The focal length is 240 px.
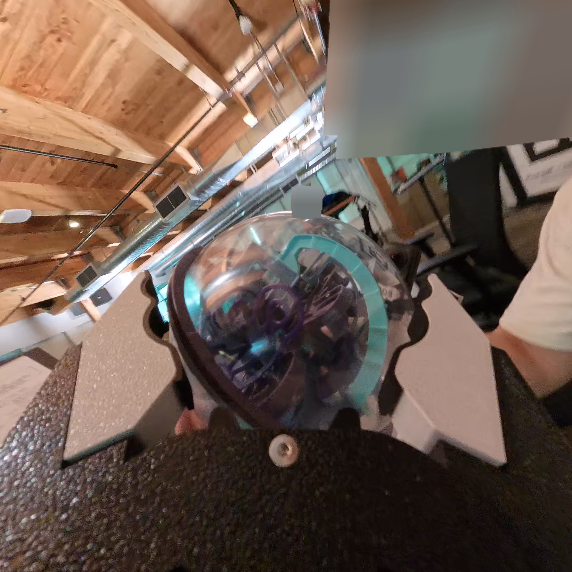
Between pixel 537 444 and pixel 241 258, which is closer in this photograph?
pixel 537 444

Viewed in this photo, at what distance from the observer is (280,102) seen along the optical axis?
328.3 centimetres

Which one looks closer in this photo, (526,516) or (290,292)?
(526,516)

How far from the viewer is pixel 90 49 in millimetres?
2088

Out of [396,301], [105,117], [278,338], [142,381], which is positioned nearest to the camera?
[142,381]

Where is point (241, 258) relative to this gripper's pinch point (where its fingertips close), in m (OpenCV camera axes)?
(-0.025, -0.001, -0.017)

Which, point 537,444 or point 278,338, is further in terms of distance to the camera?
point 278,338

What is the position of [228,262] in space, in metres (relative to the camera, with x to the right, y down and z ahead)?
(-0.032, -0.013, 0.134)

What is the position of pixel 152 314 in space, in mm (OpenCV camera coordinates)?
(-52, 11, 94)

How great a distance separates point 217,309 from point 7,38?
3.149 metres

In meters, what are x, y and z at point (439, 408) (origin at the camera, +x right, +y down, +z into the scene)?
(0.039, 0.032, 0.062)

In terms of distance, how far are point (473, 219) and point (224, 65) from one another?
3549mm

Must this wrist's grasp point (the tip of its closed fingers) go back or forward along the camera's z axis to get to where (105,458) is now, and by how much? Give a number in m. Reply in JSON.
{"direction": "back", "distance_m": 0.100}

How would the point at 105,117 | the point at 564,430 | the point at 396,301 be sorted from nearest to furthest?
the point at 396,301
the point at 564,430
the point at 105,117

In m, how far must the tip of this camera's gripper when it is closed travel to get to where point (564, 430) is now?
0.561

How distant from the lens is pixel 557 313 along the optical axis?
0.268 m

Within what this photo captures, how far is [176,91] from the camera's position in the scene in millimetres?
2974

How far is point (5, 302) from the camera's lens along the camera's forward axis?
4.823m

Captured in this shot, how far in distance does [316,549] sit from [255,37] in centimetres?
414.3

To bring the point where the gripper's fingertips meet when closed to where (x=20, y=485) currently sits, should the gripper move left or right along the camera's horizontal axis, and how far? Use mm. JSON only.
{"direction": "left", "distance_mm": 53}

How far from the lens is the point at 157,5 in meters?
2.078

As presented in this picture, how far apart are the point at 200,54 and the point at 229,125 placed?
1346 mm

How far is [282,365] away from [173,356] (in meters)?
0.056

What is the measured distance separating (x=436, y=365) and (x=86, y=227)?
19.029 feet

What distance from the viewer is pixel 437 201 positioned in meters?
4.619

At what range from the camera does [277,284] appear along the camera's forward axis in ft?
0.433

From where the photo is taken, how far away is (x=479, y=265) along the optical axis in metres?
1.112
